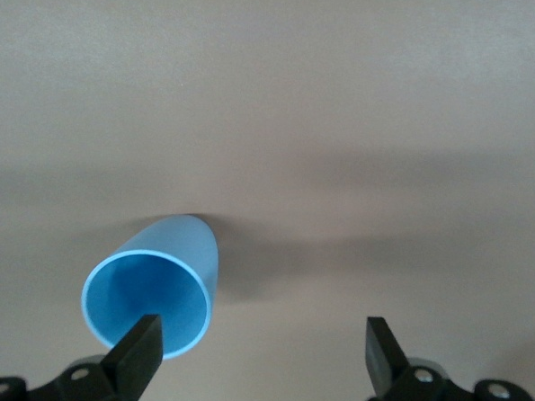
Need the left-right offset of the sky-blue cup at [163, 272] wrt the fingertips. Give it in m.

0.096 meters to the left

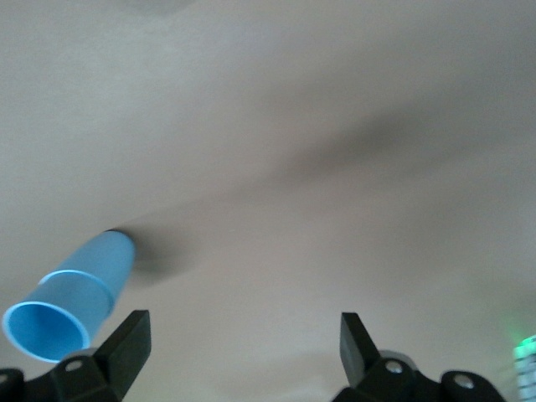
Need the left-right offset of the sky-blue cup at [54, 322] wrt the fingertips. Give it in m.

0.227 meters to the left

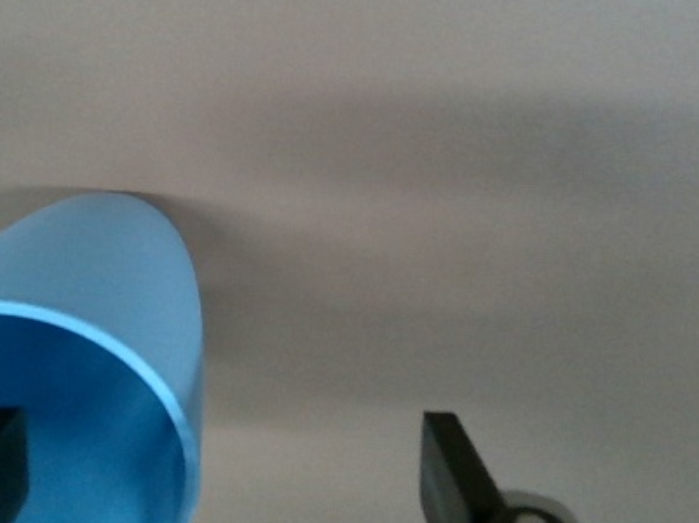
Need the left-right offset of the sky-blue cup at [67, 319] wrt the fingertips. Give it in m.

0.029 meters to the left

